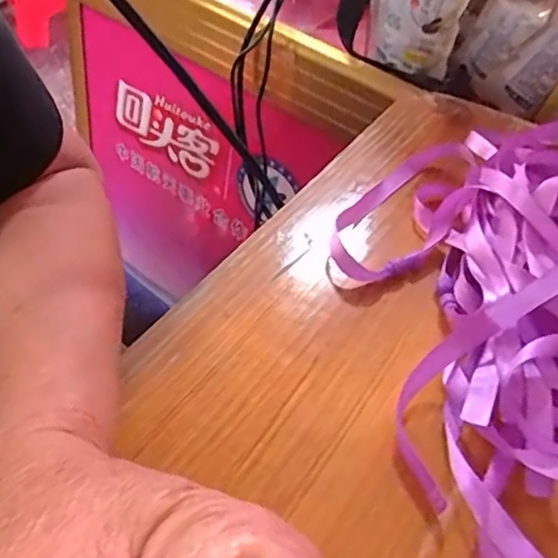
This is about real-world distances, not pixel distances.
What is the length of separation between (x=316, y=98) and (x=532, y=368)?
353mm

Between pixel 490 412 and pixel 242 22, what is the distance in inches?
17.23

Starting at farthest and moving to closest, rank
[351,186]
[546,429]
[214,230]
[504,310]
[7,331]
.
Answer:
[214,230]
[351,186]
[504,310]
[546,429]
[7,331]

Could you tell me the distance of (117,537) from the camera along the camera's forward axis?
111mm

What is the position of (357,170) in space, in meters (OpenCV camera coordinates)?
(0.047, -0.065, 0.384)

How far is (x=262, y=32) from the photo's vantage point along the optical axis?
0.548m

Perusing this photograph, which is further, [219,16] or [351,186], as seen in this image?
[219,16]

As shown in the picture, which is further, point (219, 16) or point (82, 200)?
point (219, 16)

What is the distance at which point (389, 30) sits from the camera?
521mm

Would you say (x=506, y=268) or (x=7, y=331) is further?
(x=506, y=268)

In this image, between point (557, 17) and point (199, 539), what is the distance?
472 millimetres

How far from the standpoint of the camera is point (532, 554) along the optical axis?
0.724 feet

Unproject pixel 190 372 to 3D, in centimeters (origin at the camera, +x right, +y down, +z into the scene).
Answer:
(-3.8, 4.0, 27.3)

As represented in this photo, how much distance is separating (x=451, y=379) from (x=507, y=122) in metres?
0.236

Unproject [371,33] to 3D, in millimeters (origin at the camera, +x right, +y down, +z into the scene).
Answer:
(77, -208, 536)

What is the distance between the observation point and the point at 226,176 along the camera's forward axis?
27.50 inches

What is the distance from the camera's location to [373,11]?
0.524 metres

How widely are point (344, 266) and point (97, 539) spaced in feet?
0.718

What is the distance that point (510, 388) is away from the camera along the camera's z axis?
25.9cm

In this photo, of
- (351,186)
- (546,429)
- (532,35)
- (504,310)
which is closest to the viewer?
(546,429)

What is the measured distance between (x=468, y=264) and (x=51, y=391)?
20.7 centimetres

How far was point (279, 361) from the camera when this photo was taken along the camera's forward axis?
27.7 centimetres

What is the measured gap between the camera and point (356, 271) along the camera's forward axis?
0.310 metres
